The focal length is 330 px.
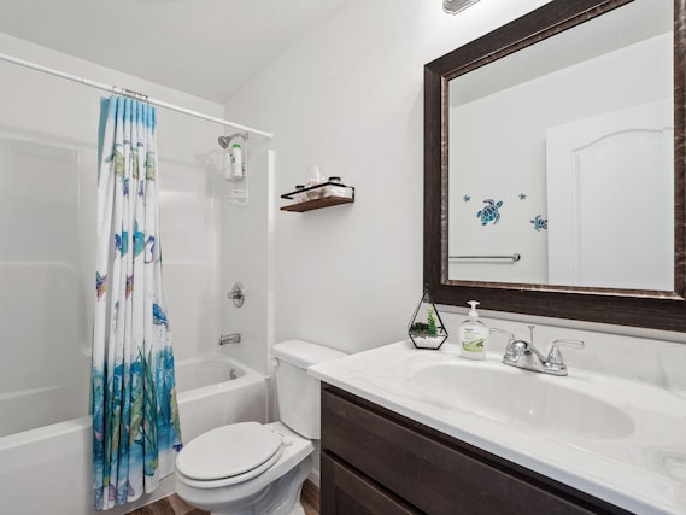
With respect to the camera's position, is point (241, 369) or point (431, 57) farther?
point (241, 369)

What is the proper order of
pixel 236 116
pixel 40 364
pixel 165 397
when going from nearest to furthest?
pixel 165 397, pixel 40 364, pixel 236 116

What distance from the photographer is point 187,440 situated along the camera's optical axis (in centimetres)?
165

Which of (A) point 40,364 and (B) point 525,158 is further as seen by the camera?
(A) point 40,364

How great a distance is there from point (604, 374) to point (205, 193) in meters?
2.53

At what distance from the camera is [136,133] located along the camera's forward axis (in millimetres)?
1511

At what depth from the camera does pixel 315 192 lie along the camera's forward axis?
1.53 m

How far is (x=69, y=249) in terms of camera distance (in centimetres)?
196

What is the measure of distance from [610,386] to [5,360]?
2688 mm

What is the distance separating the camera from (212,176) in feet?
8.40

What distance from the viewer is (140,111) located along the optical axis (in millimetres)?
1530

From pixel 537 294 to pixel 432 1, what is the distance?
1.13 metres

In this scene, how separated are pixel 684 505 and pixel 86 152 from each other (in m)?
2.76

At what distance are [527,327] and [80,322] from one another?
2.39 metres

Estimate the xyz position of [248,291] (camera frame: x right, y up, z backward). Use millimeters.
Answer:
(-633, -226, -2187)

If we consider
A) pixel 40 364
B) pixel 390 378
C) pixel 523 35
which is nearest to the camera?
pixel 390 378

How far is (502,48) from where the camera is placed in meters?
1.07

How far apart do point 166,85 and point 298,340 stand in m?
2.05

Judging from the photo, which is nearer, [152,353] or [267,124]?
[152,353]

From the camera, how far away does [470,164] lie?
1.16 meters

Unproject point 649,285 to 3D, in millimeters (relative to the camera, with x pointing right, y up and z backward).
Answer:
(730, -66, -832)

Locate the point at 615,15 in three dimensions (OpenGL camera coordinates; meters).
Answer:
(0.69, 0.62, -0.89)

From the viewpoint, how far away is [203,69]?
2143mm
